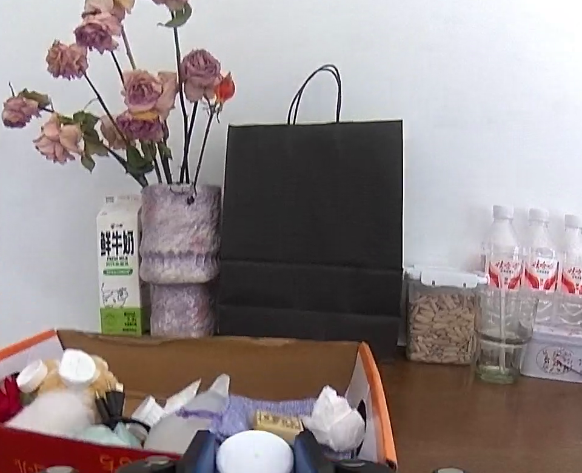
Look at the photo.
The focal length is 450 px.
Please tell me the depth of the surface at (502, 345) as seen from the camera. roughly 51.7 cm
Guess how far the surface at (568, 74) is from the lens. roughly 62.5 cm
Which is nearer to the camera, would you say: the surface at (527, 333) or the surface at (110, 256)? the surface at (527, 333)
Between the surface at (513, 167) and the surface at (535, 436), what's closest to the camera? the surface at (535, 436)
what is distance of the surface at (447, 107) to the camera roughly 67.1 cm
